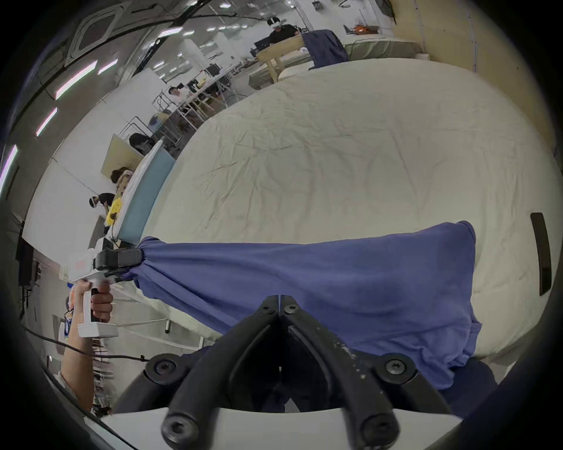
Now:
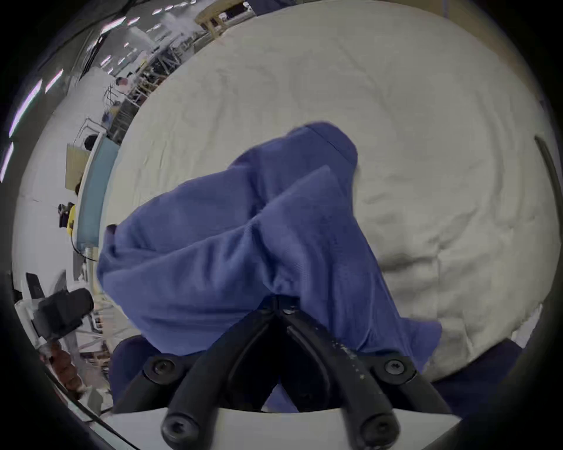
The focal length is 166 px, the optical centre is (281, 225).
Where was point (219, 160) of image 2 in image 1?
[317, 231]
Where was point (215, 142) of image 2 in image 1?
[313, 215]
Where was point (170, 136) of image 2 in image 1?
[260, 188]
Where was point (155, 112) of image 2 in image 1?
[229, 148]
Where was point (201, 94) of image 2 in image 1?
[289, 158]
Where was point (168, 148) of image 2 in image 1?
[260, 198]
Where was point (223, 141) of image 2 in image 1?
[319, 218]
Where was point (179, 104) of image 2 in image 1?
[263, 155]
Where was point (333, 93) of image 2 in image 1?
[392, 204]
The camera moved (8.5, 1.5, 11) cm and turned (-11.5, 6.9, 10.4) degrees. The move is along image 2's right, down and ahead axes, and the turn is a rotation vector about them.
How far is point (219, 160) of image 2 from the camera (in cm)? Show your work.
Match in image 1: (317, 231)
Lens distortion: too large to triangulate
Depth by eye ≈ 15.1 cm
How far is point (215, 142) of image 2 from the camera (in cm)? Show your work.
Match in image 1: (313, 215)
Lens distortion: too large to triangulate
Depth by eye ≈ 16.0 cm
